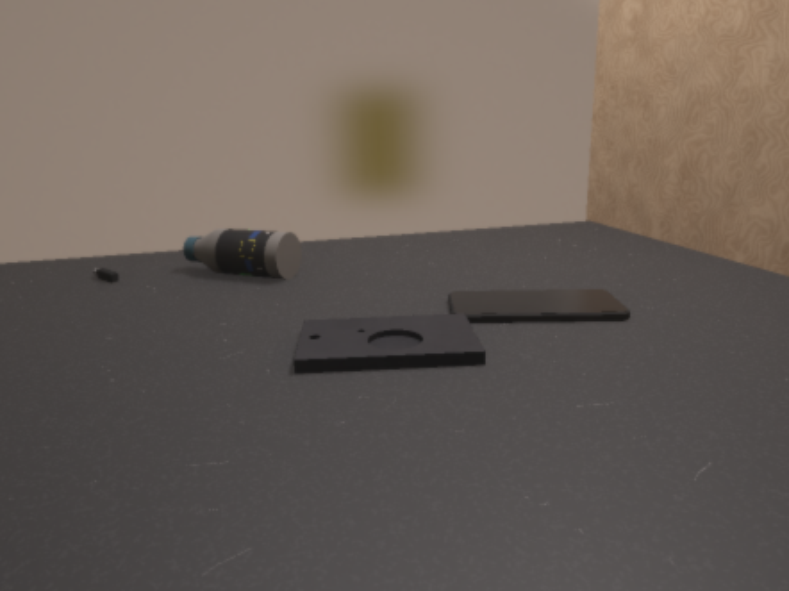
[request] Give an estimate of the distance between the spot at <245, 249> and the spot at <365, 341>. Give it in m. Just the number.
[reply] 0.26
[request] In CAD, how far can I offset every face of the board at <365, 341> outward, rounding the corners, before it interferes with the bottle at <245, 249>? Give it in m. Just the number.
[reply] 0.16
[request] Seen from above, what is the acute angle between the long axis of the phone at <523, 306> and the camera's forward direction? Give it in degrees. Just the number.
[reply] 88
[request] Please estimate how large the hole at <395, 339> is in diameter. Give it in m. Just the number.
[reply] 0.04
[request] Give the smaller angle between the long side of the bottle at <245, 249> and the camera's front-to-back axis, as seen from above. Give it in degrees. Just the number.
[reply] 67
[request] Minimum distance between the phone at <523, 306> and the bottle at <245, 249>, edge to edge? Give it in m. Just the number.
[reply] 0.19
